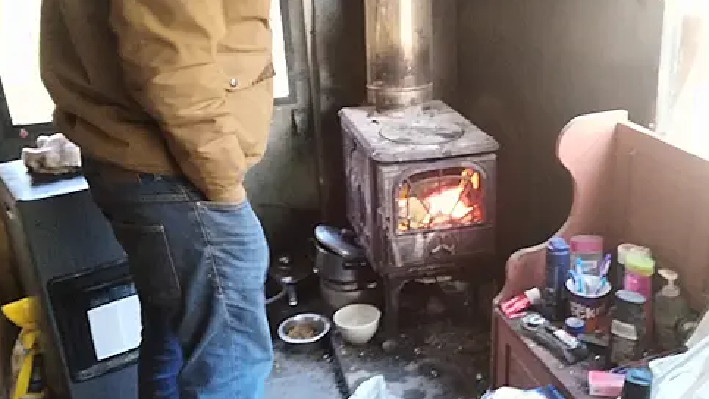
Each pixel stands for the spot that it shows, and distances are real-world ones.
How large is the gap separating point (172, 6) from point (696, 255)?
1087 mm

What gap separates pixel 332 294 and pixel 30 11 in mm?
1286

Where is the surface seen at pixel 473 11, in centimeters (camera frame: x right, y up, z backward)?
(41, 65, -254)

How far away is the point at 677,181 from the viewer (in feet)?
4.85

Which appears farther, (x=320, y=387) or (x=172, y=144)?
(x=320, y=387)

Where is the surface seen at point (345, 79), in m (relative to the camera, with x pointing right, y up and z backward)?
(-0.03, 0.42, -2.62)

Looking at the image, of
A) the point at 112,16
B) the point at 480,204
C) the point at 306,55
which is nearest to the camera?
the point at 112,16

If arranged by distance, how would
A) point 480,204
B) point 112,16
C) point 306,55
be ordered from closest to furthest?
point 112,16, point 480,204, point 306,55

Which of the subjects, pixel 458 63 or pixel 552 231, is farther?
pixel 458 63

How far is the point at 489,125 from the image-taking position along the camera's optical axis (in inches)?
101

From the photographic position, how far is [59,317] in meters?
1.85

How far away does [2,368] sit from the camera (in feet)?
7.07

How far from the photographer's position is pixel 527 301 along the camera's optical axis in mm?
1682

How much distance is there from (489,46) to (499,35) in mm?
85

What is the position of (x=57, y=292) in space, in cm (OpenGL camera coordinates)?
(-72, -23, -183)

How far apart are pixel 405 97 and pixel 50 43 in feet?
4.03

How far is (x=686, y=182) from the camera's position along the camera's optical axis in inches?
57.3

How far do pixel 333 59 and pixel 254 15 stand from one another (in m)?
1.30

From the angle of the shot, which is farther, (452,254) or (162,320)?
(452,254)

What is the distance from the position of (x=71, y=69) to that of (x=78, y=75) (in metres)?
0.02

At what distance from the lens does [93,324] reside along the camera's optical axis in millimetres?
1879

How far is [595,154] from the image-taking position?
166cm

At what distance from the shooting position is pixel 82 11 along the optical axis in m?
1.27
